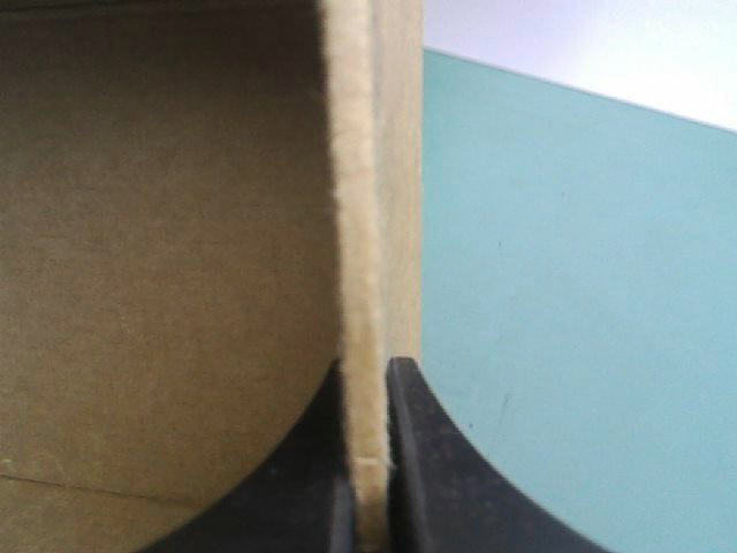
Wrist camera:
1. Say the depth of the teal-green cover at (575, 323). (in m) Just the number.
0.518
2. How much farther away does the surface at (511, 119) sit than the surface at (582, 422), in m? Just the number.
0.155
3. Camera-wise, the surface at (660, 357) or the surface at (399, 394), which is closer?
surface at (399, 394)
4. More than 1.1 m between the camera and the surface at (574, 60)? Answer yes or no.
no
